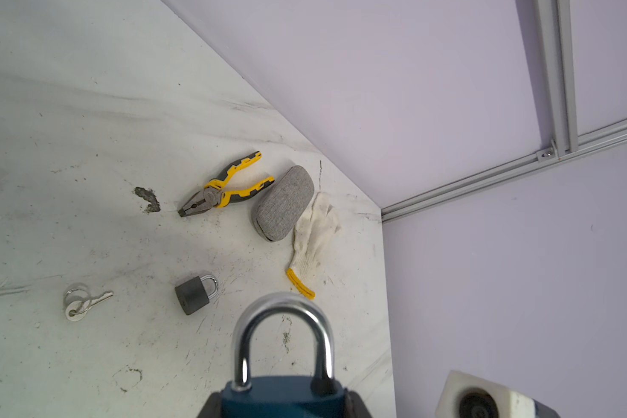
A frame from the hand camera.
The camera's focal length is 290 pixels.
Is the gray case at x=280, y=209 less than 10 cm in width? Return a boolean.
True
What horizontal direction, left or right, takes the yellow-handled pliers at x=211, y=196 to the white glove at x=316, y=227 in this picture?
right
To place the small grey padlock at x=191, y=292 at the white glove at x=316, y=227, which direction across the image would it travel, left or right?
right
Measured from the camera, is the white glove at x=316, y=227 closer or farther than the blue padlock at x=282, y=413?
farther
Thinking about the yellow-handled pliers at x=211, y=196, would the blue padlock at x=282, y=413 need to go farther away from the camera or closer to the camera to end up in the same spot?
farther
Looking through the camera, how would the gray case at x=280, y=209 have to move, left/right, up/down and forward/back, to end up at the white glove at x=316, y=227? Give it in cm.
6.4 to the right; 1.7 down; 10.0 forward
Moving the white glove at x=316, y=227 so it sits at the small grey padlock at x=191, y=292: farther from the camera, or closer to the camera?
closer
